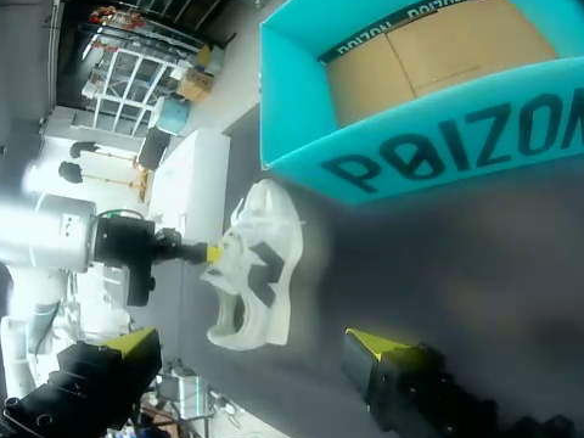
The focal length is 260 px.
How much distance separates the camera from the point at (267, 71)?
Looks like 294mm.
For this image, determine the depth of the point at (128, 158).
The camera is 4153mm from the point at (128, 158).
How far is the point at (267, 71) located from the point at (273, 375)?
482mm
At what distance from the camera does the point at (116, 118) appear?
About 3696mm from the camera.
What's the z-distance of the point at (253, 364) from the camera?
Roughly 439mm.
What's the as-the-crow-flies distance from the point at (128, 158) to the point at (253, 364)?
I get 5032mm.
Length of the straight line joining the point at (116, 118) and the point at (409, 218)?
roughly 5133mm
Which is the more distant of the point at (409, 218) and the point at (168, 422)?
Looks like the point at (168, 422).
